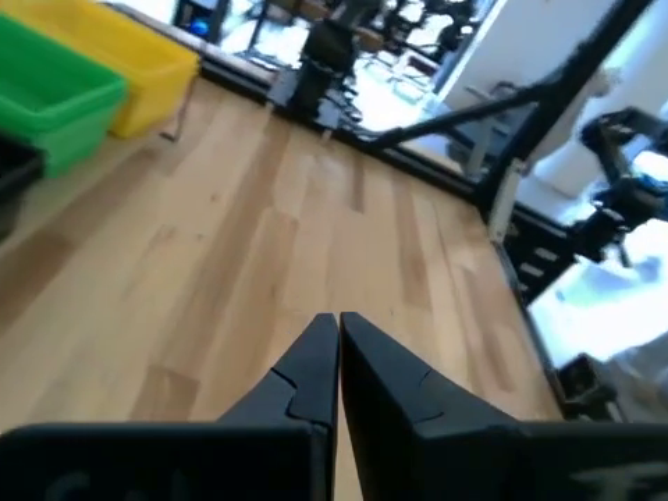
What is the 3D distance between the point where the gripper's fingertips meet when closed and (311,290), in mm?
345

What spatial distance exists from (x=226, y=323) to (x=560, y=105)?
0.657 m

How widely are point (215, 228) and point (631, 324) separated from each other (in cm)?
323.0

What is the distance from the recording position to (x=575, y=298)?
2.990 meters

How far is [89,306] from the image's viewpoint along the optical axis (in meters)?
0.320

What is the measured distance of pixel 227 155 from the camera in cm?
58.1

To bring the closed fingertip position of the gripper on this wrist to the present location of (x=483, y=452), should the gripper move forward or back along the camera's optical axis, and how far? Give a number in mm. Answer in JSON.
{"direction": "back", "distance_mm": 68}

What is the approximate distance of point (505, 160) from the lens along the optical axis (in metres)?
0.815

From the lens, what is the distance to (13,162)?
0.250m

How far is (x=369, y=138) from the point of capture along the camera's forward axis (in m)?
0.805

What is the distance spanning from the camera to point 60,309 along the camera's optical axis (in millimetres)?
306

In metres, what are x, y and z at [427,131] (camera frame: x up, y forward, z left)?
(0.208, 0.806, -0.162)

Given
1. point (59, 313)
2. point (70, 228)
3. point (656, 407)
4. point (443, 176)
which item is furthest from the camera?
point (656, 407)

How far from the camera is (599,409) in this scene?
470 mm

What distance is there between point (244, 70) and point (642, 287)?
145.69 inches

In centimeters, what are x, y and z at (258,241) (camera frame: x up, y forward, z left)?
(1.0, 47.4, 8.2)

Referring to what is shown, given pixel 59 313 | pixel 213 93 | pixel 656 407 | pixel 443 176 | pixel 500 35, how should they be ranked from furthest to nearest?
1. pixel 500 35
2. pixel 656 407
3. pixel 443 176
4. pixel 213 93
5. pixel 59 313

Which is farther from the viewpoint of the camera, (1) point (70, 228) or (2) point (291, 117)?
(2) point (291, 117)

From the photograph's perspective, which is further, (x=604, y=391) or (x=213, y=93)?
(x=213, y=93)

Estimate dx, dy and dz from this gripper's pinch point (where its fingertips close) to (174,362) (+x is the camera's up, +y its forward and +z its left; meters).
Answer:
(-0.062, 0.209, 0.117)

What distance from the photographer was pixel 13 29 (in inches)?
13.16

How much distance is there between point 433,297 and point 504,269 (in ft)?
0.681

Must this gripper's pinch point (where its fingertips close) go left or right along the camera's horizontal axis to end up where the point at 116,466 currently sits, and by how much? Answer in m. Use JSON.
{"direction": "left", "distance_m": 0.018}

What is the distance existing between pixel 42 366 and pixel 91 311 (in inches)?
2.20

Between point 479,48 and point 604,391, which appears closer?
point 604,391

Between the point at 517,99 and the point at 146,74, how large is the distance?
0.601 metres

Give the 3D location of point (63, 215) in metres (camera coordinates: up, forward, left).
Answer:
(0.031, 0.373, 0.236)
